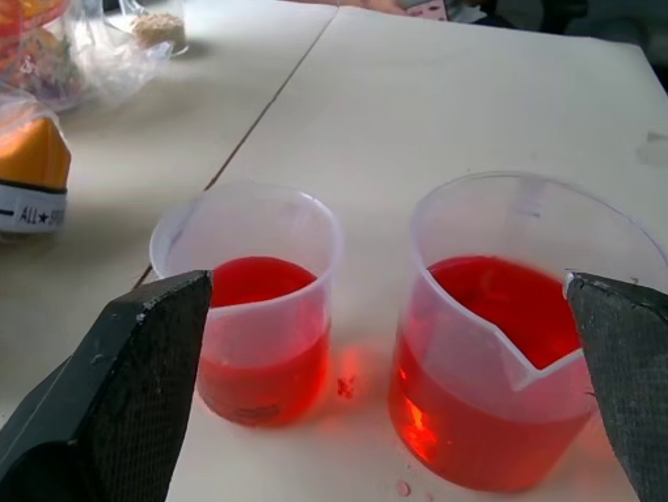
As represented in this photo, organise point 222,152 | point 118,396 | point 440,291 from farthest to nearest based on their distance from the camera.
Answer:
1. point 222,152
2. point 440,291
3. point 118,396

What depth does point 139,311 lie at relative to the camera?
0.074 meters

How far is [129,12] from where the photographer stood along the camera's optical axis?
1.698ft

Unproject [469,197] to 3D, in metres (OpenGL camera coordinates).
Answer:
(0.057, 0.022, -0.217)

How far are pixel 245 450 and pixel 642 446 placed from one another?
185 millimetres

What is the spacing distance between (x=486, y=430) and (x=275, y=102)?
14.43 inches

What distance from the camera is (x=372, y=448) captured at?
0.760 ft

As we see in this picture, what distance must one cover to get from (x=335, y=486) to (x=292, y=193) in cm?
12.8

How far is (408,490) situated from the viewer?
21.9 cm

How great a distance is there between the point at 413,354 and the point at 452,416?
26 millimetres

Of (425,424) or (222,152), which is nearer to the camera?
(425,424)

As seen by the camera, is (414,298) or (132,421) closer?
(132,421)

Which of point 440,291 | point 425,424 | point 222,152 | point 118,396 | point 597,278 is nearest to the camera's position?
point 118,396

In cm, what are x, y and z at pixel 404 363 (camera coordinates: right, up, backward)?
(2.8, -4.5, -20.6)

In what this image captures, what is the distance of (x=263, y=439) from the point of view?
233mm

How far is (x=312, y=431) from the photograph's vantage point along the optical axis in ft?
0.776

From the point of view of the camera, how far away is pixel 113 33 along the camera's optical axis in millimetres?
462

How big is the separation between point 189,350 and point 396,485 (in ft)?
0.542

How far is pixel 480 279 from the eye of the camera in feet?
0.782

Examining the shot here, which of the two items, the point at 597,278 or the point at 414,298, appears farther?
the point at 414,298

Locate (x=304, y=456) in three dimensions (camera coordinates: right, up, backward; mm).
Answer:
(-13, -91, -228)

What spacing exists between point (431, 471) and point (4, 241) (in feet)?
0.923

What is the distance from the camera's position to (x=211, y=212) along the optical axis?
22.3 centimetres
